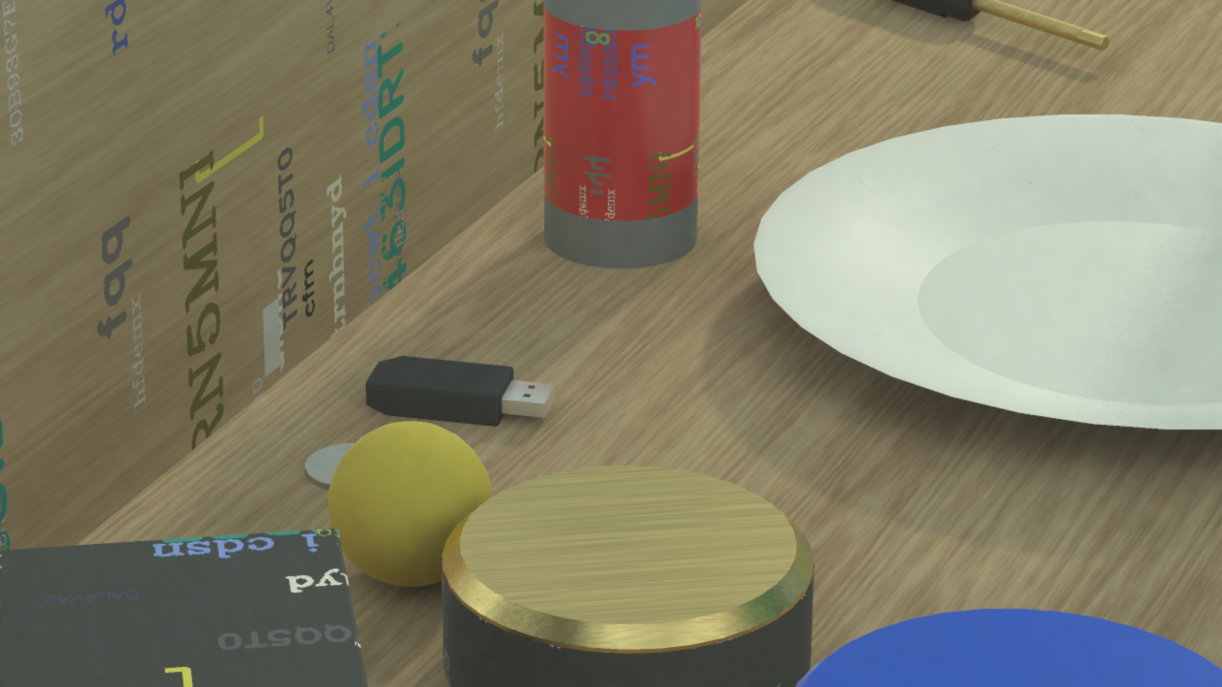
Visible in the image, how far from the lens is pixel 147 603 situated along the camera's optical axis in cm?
77.1

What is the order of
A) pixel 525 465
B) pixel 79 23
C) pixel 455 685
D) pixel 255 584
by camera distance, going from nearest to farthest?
pixel 255 584 < pixel 455 685 < pixel 525 465 < pixel 79 23

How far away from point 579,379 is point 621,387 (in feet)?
0.04

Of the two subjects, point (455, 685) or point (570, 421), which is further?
point (570, 421)

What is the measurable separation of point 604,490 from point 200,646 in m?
0.15

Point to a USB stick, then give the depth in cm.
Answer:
(453,391), 98.4 cm

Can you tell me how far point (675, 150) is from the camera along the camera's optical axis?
1.07 m

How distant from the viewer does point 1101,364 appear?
1014mm

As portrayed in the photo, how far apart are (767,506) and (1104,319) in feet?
0.67

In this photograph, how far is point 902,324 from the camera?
1.03m

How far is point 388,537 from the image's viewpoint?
88.5 centimetres

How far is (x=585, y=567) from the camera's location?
843 millimetres

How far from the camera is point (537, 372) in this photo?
3.336 feet

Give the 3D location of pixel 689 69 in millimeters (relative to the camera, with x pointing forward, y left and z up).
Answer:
(1066, -22, 78)

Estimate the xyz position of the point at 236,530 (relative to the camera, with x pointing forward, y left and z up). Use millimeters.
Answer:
(933, 93, -46)

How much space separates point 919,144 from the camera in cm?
111.9

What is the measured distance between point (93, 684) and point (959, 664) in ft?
0.70
